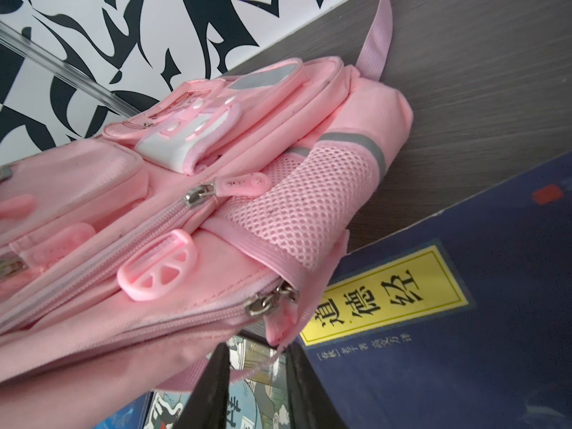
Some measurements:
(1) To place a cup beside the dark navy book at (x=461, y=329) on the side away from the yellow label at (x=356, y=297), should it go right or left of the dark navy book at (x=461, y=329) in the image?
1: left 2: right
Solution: 2
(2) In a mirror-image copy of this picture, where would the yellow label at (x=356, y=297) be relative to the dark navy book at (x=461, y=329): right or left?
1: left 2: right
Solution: 2
